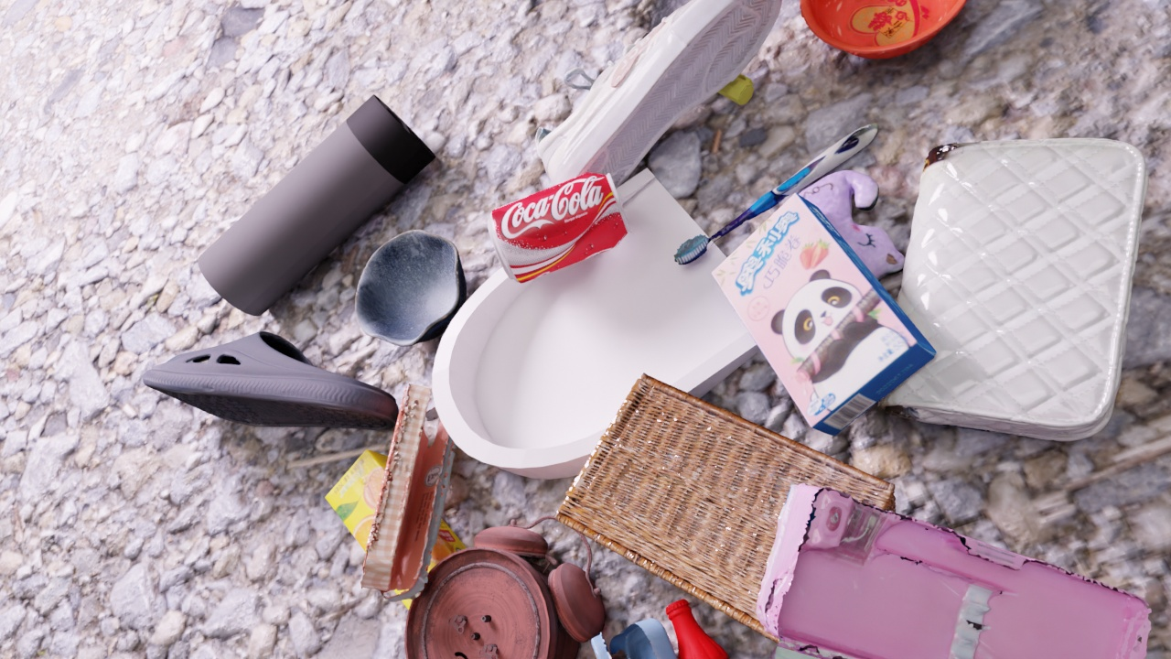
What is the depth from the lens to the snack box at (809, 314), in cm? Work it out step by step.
Edges: (753, 232), (886, 397)
Actual size parallel to the image plane ≈ 14.6 cm
Apparent size = sqrt((886 - 753)^2 + (397 - 232)^2) = 212 px
Focal length ≈ 840 px
Distance from the camera = focal length * actual size / apparent size = 840 * 14.6 / 212 = 57.8 cm
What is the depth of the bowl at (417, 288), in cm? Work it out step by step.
Edges: (409, 230), (409, 346)
Actual size parallel to the image plane ≈ 10.4 cm
Apparent size = 346 - 230 = 116 px
Distance from the camera = focal length * actual size / apparent size = 840 * 10.4 / 116 = 75.3 cm
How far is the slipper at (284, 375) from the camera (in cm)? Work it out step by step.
Edges: (146, 385), (384, 391)
Actual size parallel to the image plane ≈ 21.8 cm
Apparent size = sqrt((384 - 146)^2 + (391 - 385)^2) = 238 px
Distance from the camera = focal length * actual size / apparent size = 840 * 21.8 / 238 = 76.9 cm
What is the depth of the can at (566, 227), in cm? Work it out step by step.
Edges: (496, 251), (619, 203)
Actual size parallel to the image plane ≈ 10.6 cm
Apparent size = sqrt((619 - 496)^2 + (251 - 203)^2) = 132 px
Distance from the camera = focal length * actual size / apparent size = 840 * 10.6 / 132 = 67.5 cm
